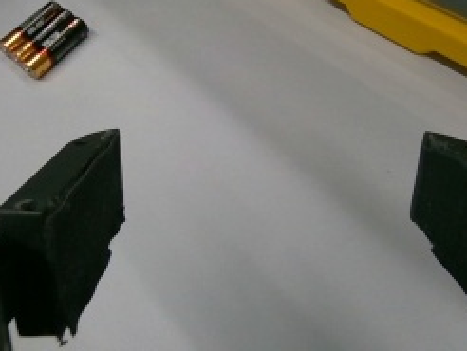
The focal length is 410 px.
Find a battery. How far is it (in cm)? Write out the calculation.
Position in the image: (57, 44)
Edges: (26, 71), (84, 22)
Span in pixels = √((84 - 26)² + (71 - 22)²) = 76 px
Actual span ≈ 4.9 cm
Depth = focal length × actual span / span in pixels = 410 × 4.9 / 76 = 26.4 cm
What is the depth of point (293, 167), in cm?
20.7
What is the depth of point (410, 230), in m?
0.182
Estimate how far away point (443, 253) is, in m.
0.089
